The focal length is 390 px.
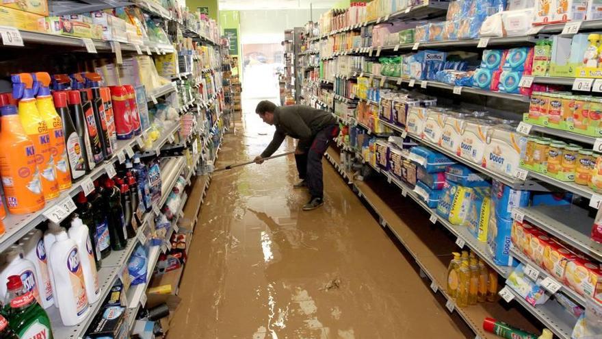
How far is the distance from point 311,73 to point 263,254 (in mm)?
6699

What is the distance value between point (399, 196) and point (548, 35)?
2.88 m

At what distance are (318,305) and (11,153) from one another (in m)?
2.33

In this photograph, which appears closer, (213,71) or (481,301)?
(481,301)

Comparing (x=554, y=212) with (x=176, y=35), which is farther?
(x=176, y=35)

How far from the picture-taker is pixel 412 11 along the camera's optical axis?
377 centimetres

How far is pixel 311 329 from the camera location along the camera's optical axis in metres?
2.76

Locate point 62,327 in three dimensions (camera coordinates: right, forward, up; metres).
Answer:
(-0.96, 1.58, -0.64)

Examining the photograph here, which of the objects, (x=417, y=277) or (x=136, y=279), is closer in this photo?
(x=136, y=279)

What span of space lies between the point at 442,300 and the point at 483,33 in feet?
6.40

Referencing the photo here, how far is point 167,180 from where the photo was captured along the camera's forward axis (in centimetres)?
358

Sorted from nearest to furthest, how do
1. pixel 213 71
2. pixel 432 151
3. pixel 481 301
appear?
pixel 481 301 < pixel 432 151 < pixel 213 71

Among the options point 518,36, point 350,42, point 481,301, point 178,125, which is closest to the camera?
point 518,36

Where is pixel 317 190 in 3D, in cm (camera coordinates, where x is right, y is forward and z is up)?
(21, 502, -26)

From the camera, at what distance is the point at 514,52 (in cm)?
226

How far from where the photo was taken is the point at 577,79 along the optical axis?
5.82 feet

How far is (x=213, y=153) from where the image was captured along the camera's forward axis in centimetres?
713

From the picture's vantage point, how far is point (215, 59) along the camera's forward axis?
848 centimetres

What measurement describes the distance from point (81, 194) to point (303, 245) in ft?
8.38

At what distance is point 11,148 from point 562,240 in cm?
250

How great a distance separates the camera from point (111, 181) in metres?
2.14

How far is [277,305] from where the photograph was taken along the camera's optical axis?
303 centimetres

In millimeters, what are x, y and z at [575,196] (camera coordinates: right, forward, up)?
(1688, 2395, -164)
